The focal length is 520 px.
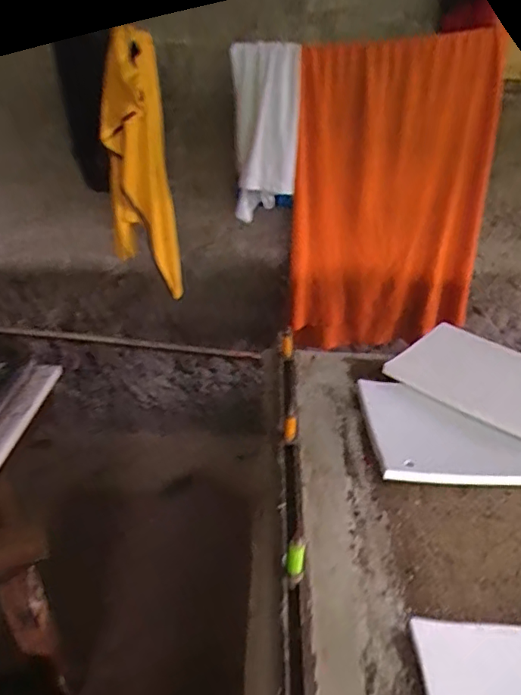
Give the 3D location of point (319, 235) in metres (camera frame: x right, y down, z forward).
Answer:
(0.164, -0.307, 1.424)

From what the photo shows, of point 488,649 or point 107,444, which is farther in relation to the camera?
point 107,444

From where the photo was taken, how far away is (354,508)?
1.921 feet

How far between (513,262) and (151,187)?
44.82 inches

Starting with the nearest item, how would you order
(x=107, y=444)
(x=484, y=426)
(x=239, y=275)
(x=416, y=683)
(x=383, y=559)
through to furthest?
(x=416, y=683) < (x=383, y=559) < (x=484, y=426) < (x=239, y=275) < (x=107, y=444)

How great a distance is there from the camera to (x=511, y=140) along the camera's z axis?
4.887 ft

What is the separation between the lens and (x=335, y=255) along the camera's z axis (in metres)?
1.453

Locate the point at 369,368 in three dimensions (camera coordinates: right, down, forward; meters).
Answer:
(0.173, 0.033, 0.826)

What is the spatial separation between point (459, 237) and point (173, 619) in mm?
1272

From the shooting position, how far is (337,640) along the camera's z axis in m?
0.455

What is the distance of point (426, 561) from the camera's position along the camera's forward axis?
53.0 cm

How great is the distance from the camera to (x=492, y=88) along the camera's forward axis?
123.7 cm

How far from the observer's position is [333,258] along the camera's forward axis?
1.455 meters

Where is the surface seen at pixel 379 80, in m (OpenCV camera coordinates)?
(0.289, -0.647, 1.254)

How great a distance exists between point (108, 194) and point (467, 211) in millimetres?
970

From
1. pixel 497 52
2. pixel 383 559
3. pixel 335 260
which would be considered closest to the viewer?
pixel 383 559

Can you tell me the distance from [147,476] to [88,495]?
0.225 meters

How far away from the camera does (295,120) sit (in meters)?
1.294

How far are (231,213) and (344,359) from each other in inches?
33.66

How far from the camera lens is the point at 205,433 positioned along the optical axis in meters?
1.896

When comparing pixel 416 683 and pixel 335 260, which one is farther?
pixel 335 260

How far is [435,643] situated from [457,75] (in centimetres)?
123.8

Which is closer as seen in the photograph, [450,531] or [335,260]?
[450,531]
